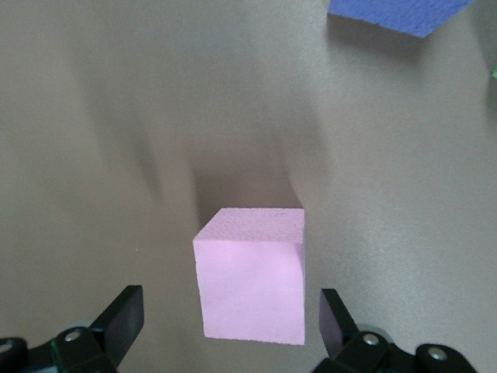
What direction, left or right, puts the gripper in line with the purple block @ column 396, row 13?
=> Right.
how do i move the hand so it points straight at the pink block @ column 250, row 287, left/right and up/down
Roughly is fine.
=> Right by 10mm; up by 9mm.
How far ahead, along the approach direction, is the purple block @ column 396, row 13 from the gripper fingers? Roughly is fine.
=> Approximately 6mm.
